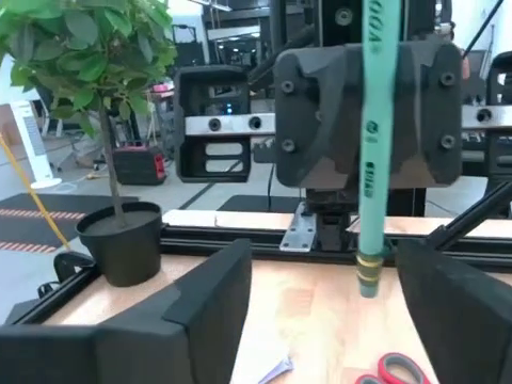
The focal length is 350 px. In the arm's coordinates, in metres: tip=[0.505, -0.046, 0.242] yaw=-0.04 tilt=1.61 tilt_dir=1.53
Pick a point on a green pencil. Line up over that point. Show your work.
Green pencil: pixel (373, 139)
Spot straight below the gripper: (326, 255)
Offset right in the picture ≈ 0.011 m
Offset up in the picture ≈ -0.017 m (measured parallel to the ground, though from here the point appears above the landing spot)
Picture right, in the arm's axes = (cos(yaw), sin(yaw)) = (cos(-0.04), sin(-0.04)) = (0.999, -0.040)
Picture up, in the arm's axes = (-sin(yaw), cos(yaw)) = (0.040, 0.999)
Move = offset right × picture right + offset up × picture up = 0.011 × (0.999, -0.040) + (-0.017) × (0.040, 0.999) = (0.010, -0.017) m
New position = tip + move = (0.505, -0.046) + (0.010, -0.017) = (0.515, -0.063) m
Distance to move = √(0.010² + (-0.017)²) = 0.01972 m
Lined up before the move (within 0.02 m)? 0.01972 < 0.02, so yes
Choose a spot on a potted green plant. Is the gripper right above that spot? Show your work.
Potted green plant: pixel (88, 66)
Spot straight below the gripper: (326, 255)
Offset right in the picture ≈ -0.231 m
Offset up in the picture ≈ 0.296 m
Picture right, in the arm's axes = (cos(yaw), sin(yaw)) = (cos(-0.04), sin(-0.04)) = (0.999, -0.040)
Picture up, in the arm's axes = (-sin(yaw), cos(yaw)) = (0.040, 0.999)
Move = offset right × picture right + offset up × picture up = -0.231 × (0.999, -0.040) + 0.296 × (0.040, 0.999) = (-0.219, 0.305) m
New position = tip + move = (0.505, -0.046) + (-0.219, 0.305) = (0.286, 0.259) m
Distance to move = √((-0.219)² + 0.305²) = 0.375 m
Lined up (within 0.02 m)? 0.375 ≥ 0.02, so no
